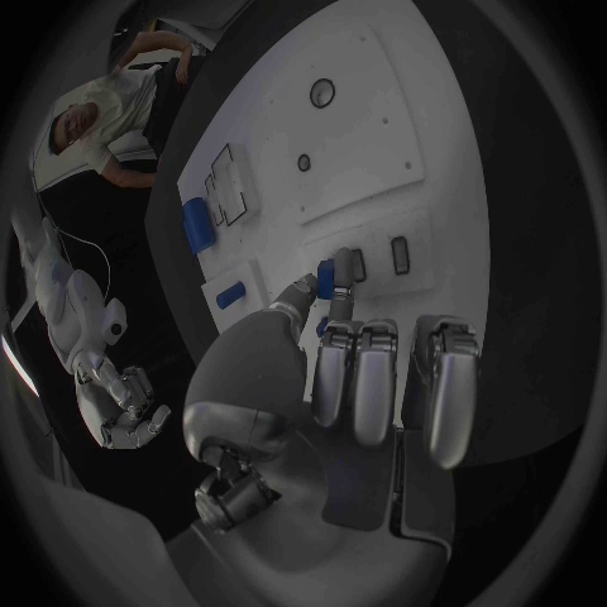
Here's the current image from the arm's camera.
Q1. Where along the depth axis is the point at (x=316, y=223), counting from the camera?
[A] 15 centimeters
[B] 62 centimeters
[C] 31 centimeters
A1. A

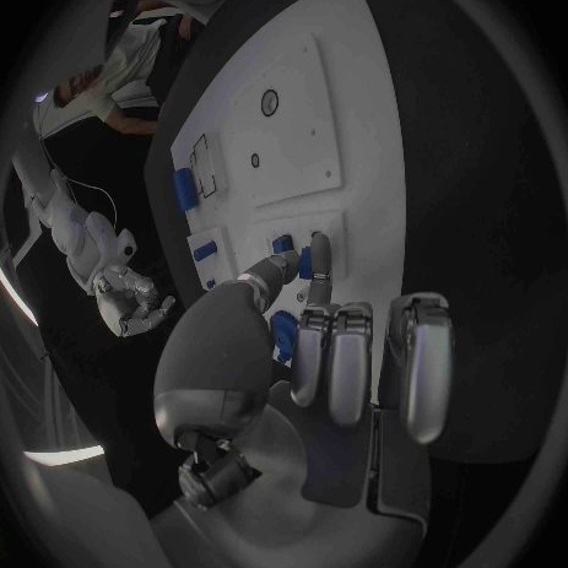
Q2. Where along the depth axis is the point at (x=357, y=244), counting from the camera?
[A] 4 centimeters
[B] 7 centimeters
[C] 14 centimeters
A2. C

